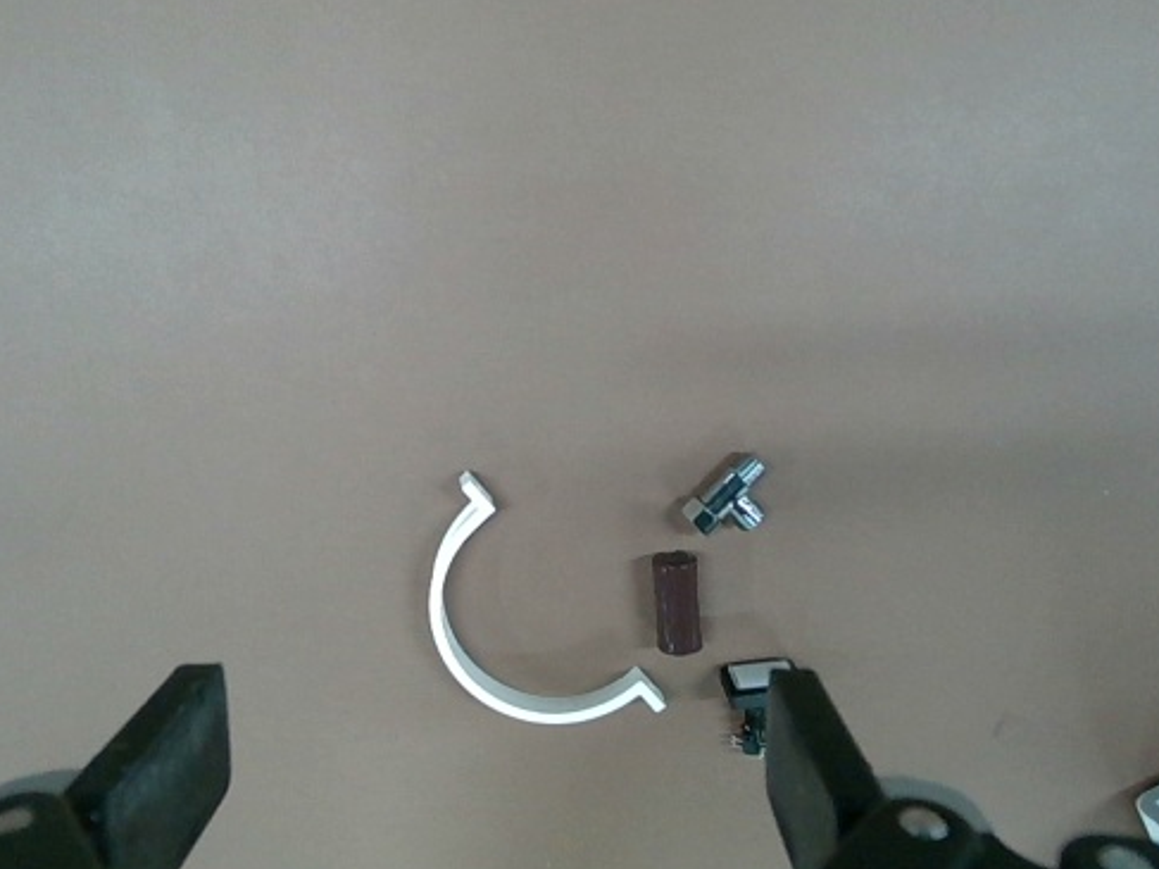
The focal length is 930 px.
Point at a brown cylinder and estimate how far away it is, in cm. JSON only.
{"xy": [677, 598], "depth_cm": 58.6}
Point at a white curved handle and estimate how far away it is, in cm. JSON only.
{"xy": [534, 708], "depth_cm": 59.7}
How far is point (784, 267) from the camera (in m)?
0.591
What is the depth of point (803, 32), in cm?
57.5
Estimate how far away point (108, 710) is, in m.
0.597
